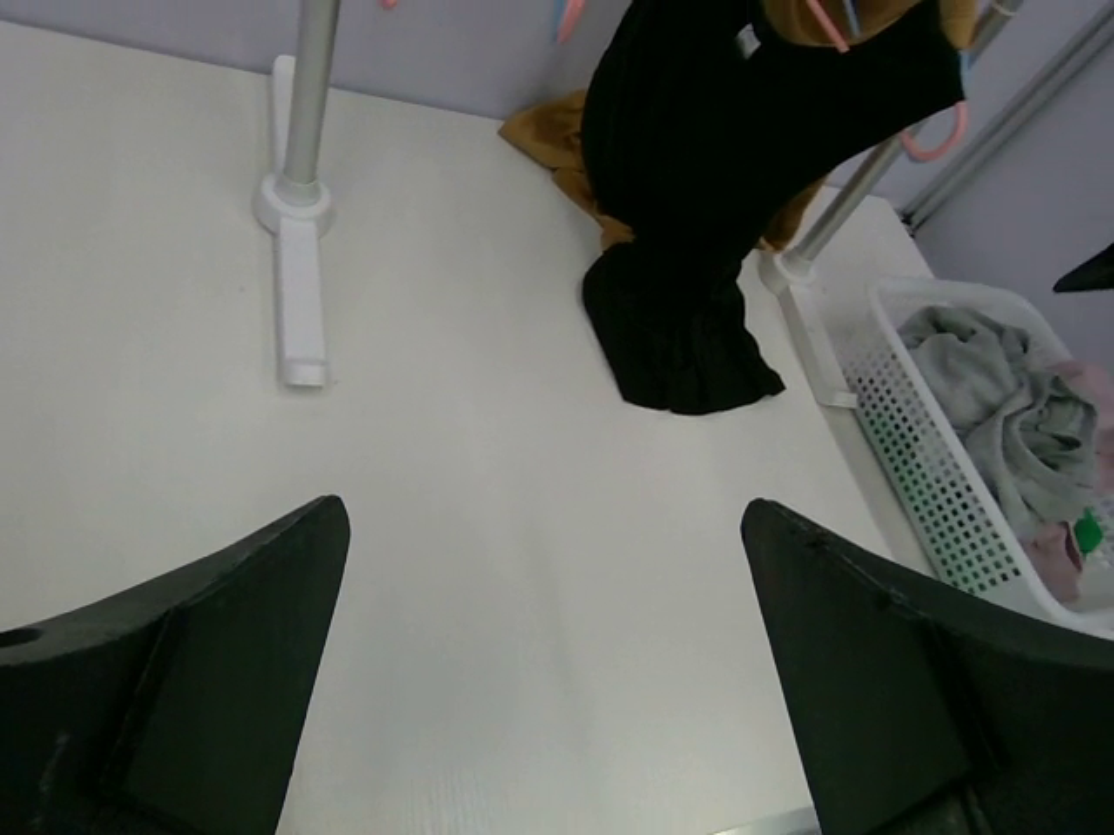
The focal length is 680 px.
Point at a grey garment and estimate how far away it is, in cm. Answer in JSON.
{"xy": [1019, 418], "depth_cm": 57.5}
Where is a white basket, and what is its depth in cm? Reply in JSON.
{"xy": [977, 555], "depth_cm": 56.0}
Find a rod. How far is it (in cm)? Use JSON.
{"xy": [825, 233], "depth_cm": 71.7}
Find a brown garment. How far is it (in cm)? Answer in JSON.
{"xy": [543, 131], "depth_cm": 73.2}
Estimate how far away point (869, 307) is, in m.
0.636
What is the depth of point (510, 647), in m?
0.451
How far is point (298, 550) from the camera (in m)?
0.118
